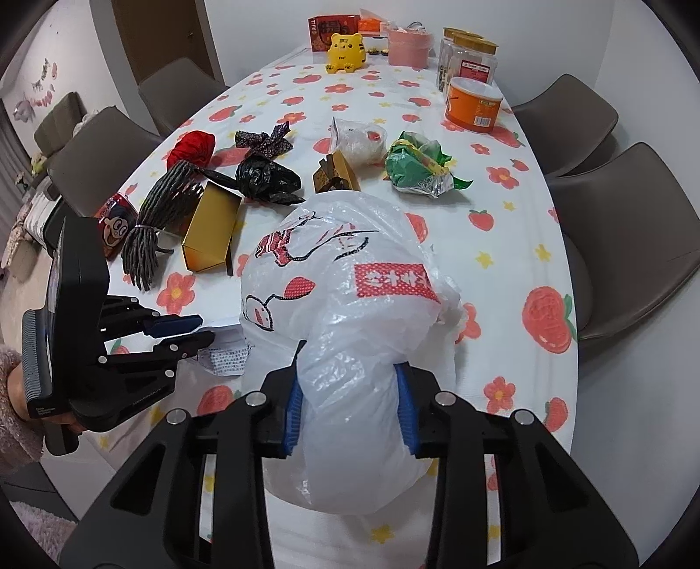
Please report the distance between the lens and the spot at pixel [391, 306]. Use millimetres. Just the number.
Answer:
99
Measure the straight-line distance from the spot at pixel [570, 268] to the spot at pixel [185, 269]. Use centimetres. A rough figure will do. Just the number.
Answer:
87
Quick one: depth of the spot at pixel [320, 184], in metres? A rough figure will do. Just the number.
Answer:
0.29
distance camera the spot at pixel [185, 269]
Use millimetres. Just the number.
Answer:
267
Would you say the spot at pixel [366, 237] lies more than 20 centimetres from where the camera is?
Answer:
no
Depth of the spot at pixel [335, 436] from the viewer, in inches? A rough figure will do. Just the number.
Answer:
3
